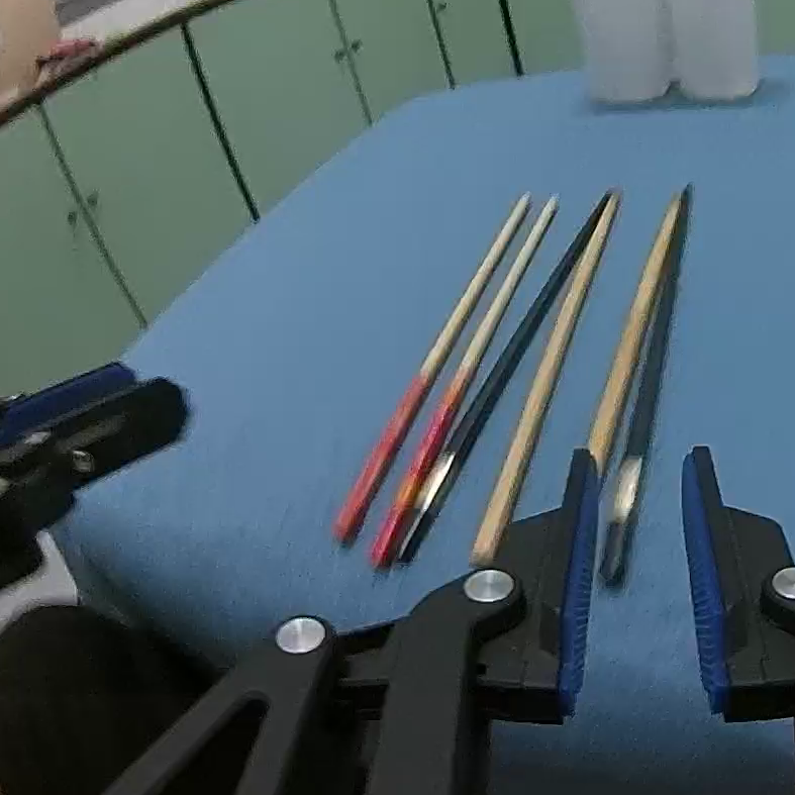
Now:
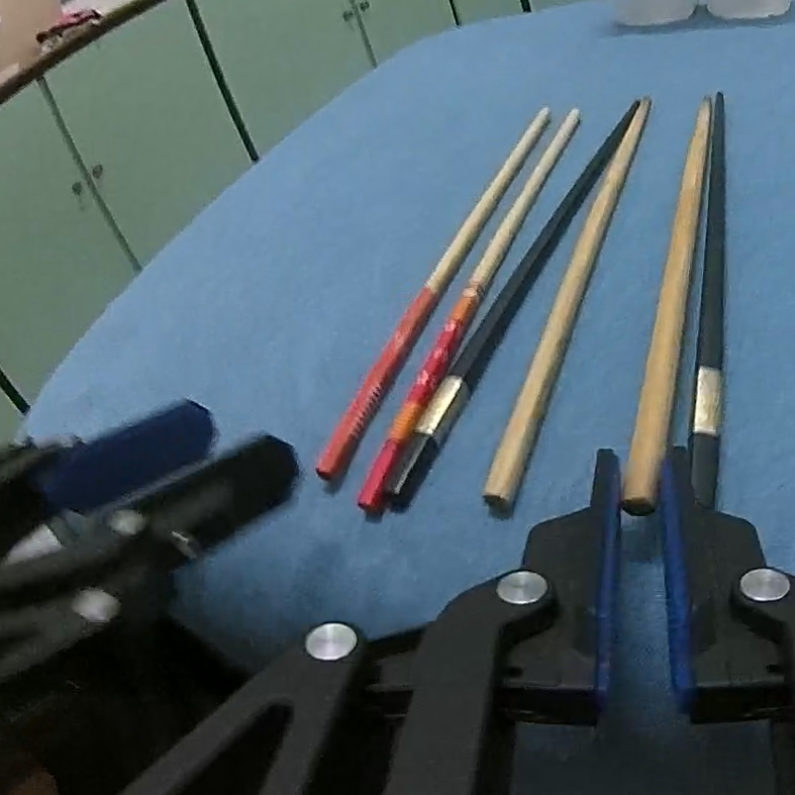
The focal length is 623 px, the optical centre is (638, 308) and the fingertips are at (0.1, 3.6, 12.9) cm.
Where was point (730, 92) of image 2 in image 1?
[697, 183]
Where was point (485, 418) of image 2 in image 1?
[472, 491]
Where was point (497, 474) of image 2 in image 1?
[482, 541]
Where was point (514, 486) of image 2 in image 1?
[497, 551]
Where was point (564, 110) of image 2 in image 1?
[542, 198]
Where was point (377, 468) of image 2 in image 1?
[384, 532]
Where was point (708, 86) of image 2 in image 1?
[677, 176]
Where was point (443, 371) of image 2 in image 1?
[438, 449]
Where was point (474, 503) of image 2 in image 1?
[465, 564]
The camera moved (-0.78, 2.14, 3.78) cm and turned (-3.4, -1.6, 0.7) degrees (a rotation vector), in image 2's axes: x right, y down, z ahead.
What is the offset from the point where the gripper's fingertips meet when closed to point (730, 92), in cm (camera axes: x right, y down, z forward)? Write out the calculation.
In image 1: (697, 183)
Lens distortion: too large to triangulate
Estimated depth ~ 32.2 cm
Right of the camera ~ 5.0 cm
Down from the camera ~ -11.7 cm
Offset = (right, down, depth) - fingertips = (5.0, -11.7, 32.2) - (0.1, 3.6, 12.9) = (4.9, -15.3, 19.3) cm
Between the fingers? no
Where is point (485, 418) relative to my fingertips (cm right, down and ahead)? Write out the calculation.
In image 1: (472, 491)
Lens distortion: too large to triangulate
Estimated depth ~ 17.2 cm
Right of the camera ~ -4.4 cm
Down from the camera ~ 3.2 cm
Offset = (right, down, depth) - fingertips = (-4.4, 3.2, 17.2) - (0.1, 3.6, 12.9) = (-4.5, -0.4, 4.3) cm
Between the fingers? no
